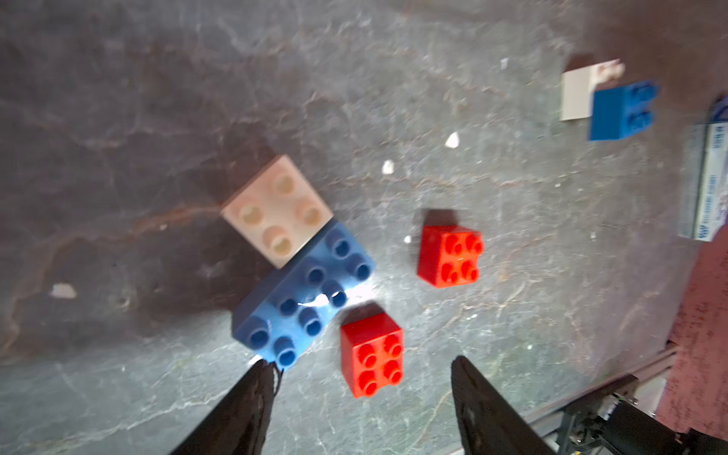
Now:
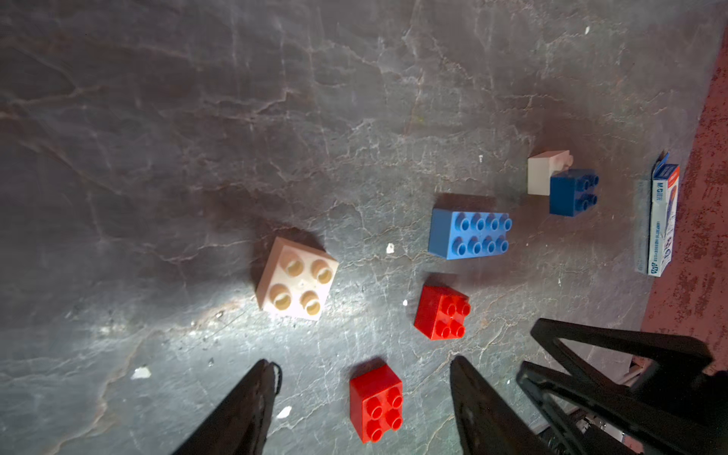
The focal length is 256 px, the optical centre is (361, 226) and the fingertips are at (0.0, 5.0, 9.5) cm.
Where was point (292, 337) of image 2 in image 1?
[265, 266]
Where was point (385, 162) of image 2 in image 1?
[379, 49]
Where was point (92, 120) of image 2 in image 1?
out of view
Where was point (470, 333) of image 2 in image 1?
[487, 286]
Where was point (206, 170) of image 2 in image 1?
[127, 21]
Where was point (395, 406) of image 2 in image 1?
[394, 356]
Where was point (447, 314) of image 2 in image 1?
[454, 255]
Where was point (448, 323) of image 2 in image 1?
[456, 267]
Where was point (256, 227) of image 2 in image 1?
[206, 114]
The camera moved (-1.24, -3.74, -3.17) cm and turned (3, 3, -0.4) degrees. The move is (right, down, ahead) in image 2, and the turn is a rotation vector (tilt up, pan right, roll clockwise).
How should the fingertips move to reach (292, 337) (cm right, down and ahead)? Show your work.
Match in image 1: (265, 266)
Lens distortion: small, but non-square pixels can throw off triangulation
Depth by eye ≈ 15.2 cm
Right of the camera ≈ -4.1 cm
Down from the camera ≈ 6.2 cm
Offset = (right, down, depth) - fingertips = (-4.1, 6.2, 15.2) - (0.0, 5.0, 9.5) = (-4.1, 1.2, 5.7) cm
Would the fingertips close on that exact spot? no
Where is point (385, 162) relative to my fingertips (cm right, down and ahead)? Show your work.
Match in image 1: (379, 49)
Lens distortion: small
Corrected for the turn = (379, 49) rotated by (-3, -3, 0.4) degrees = (366, 69)
Parallax in y = 69 - 162 = -93 px
Pixels from centre = 69 - 226 = -157 px
Depth = (focal length × move down - pixels from centre × move ahead) / parallax = (256 × (-3.74) - (-157) × (-3.17)) / (-93) = (-957.44 - 497.69) / (-93) = -1455.13 / (-93) = 15.6 cm
Right of the camera ≈ 1.5 cm
Down from the camera ≈ -3.6 cm
Offset = (right, down, depth) - fingertips = (1.5, -3.6, 15.6) - (0.0, 5.0, 9.5) = (1.5, -8.6, 6.1) cm
Would the fingertips close on that exact spot? no
